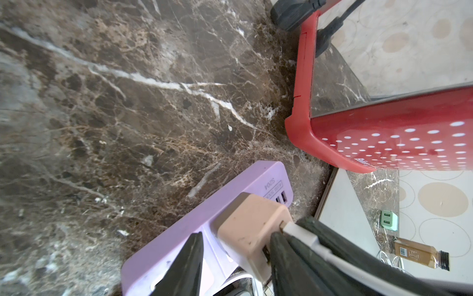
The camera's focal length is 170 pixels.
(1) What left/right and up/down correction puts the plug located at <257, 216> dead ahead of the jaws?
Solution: 0.015 meters to the right, then 0.003 meters up.
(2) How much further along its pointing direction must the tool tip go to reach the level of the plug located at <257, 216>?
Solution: 0.015 meters.
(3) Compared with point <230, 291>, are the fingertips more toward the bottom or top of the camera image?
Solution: Top.
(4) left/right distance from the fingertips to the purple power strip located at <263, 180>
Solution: 0.028 meters to the right.
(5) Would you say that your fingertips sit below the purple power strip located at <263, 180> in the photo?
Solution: Yes.
